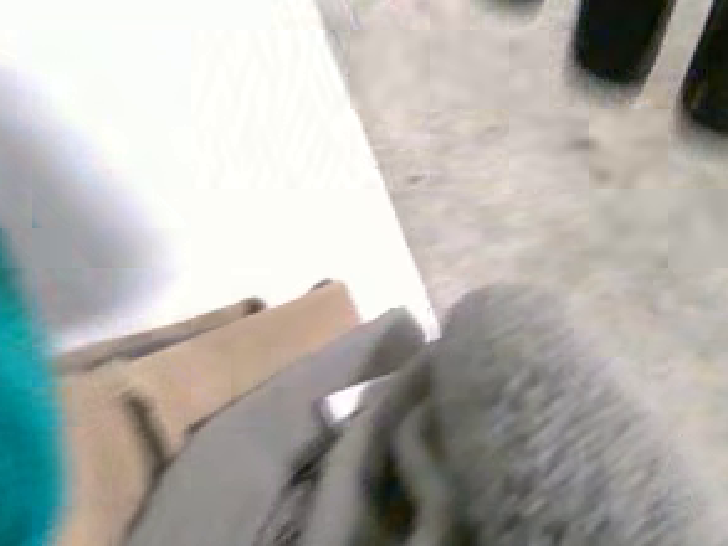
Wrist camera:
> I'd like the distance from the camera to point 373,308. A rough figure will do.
45cm.
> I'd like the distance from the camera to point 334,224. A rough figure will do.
44cm.
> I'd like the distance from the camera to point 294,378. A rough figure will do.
21cm.
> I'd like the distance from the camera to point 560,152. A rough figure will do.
51cm.
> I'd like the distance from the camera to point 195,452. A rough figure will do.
16cm.
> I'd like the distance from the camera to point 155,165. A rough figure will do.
29cm.
